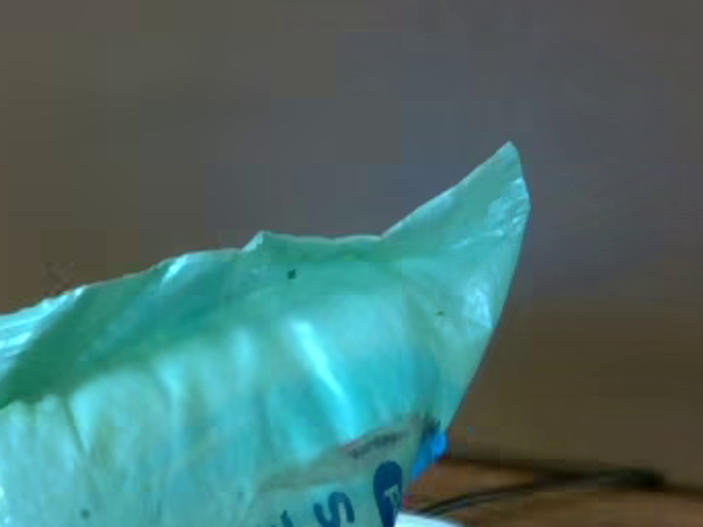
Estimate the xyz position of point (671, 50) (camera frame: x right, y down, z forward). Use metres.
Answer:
(0.067, -0.045, 0.151)

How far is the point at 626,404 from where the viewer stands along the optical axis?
0.264m

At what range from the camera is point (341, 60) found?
0.163 m

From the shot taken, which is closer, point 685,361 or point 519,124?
point 519,124

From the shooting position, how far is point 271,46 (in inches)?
6.41

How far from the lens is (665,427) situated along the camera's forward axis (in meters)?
0.273

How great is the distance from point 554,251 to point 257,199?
0.294 ft

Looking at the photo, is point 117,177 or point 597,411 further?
point 597,411

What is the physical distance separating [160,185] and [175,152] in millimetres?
17

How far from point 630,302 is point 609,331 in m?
0.016

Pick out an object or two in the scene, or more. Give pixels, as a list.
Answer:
- crumpled teal plastic packet [169,423]

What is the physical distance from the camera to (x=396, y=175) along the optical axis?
19.0 centimetres

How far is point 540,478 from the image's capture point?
326 millimetres

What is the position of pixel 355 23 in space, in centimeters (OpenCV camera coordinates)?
(0.0, -5.5, 15.5)

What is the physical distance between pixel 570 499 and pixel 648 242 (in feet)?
0.561

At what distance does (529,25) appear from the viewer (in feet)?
0.494

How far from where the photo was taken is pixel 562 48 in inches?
6.07

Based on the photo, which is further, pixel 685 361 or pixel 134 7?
pixel 685 361
